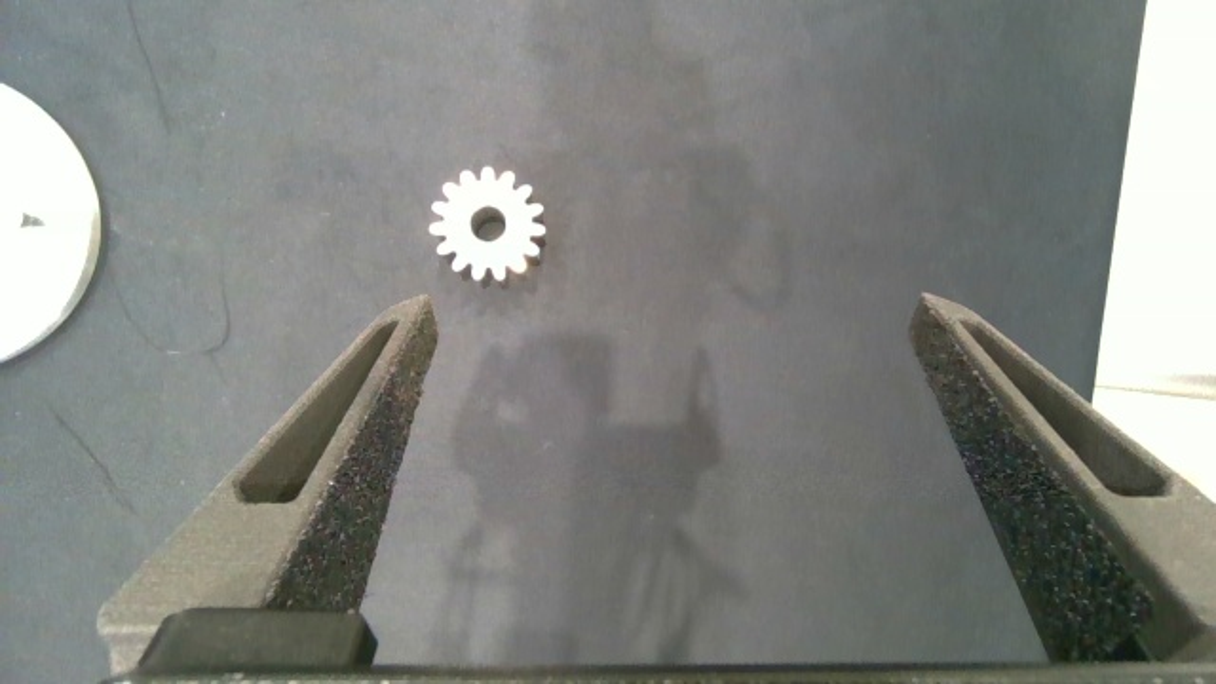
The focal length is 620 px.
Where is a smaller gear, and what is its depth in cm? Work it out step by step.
Position in the image: (487, 227)
Opposite edges: (432, 224), (542, 224)
Apparent size = 542 - 432 = 110 px
Actual size ≈ 4.8 cm
Distance = focal length · actual size / apparent size = 620 · 4.8 / 110 = 27.1 cm
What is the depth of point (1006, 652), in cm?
34.4
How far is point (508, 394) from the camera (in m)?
0.306
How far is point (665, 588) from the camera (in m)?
0.319
